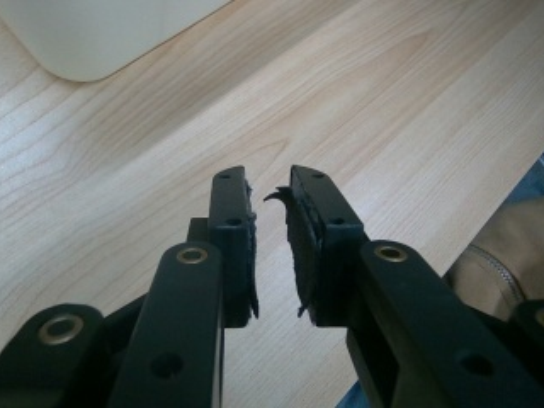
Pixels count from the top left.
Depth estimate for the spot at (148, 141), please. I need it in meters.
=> 0.191 meters.
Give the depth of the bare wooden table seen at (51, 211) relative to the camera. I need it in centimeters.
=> 16.9 centimeters.
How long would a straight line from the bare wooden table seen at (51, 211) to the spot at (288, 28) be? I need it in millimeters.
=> 176 millimeters.
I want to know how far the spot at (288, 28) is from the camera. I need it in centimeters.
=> 23.5 centimeters.
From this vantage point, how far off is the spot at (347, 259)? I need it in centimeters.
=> 8.3 centimeters.
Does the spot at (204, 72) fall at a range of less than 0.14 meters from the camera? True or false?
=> False.
